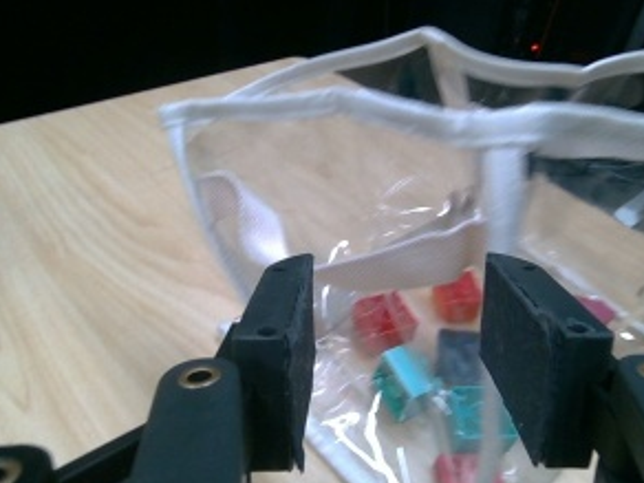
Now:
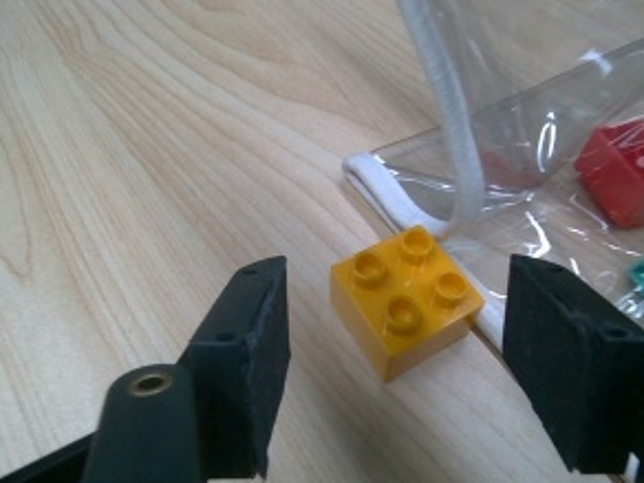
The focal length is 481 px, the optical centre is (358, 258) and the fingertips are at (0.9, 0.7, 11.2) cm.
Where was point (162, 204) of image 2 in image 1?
[109, 357]
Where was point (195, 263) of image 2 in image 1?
[128, 391]
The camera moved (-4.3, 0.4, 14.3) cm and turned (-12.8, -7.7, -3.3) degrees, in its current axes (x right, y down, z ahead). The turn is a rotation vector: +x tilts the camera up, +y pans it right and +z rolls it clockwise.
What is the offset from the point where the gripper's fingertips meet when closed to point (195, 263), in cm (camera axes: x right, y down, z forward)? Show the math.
In image 1: (128, 391)
Lens distortion: small, but the parallax is too slight for a reliable depth
Depth by eye ~ 15.4 cm
Right of the camera = (x - centre x) * depth / focal length = (195 - 358) * 15.4 / 481 = -5.2 cm
Down from the camera = (y - centre y) * depth / focal length = (263 - 258) * 15.4 / 481 = 0.2 cm
From the fingertips = (right, down, depth) - fingertips = (-5.2, 0.2, 15.4) - (0.9, 0.7, 11.2) = (-6.1, -0.5, 4.2) cm
Between the fingers? no
